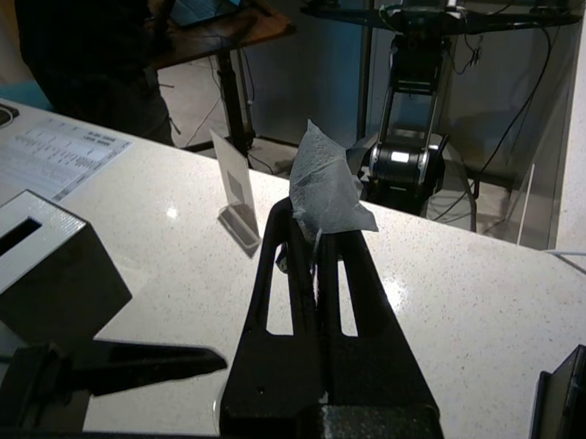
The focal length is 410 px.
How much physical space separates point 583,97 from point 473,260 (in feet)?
1.688

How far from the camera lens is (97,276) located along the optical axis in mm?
508

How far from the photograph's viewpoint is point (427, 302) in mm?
539

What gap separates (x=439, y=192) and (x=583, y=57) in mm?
701

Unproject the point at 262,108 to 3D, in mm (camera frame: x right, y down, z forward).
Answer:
(-158, -569, 2089)

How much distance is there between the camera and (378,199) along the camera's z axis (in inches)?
61.49

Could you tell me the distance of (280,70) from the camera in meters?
1.848

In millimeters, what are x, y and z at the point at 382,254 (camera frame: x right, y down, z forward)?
(130, 51, 603)

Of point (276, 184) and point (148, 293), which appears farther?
point (276, 184)

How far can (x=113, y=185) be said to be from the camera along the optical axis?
0.766m

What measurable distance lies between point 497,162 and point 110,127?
145.5 cm

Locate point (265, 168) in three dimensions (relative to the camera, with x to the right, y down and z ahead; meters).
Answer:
(-0.149, -0.270, 2.139)

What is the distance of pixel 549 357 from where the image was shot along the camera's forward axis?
0.476 metres

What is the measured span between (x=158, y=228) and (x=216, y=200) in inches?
4.33

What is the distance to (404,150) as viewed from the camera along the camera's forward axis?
1.388m

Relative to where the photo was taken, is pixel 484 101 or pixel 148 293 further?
pixel 484 101

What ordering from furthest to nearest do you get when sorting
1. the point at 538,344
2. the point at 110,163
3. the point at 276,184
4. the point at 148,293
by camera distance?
the point at 110,163, the point at 276,184, the point at 148,293, the point at 538,344

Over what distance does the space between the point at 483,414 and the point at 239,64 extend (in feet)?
5.736

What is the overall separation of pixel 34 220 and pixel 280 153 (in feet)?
5.885

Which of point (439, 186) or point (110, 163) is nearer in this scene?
point (110, 163)

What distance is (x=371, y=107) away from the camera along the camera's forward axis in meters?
1.657

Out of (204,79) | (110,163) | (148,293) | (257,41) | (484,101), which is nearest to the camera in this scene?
(148,293)

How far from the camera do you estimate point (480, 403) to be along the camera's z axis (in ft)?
1.462
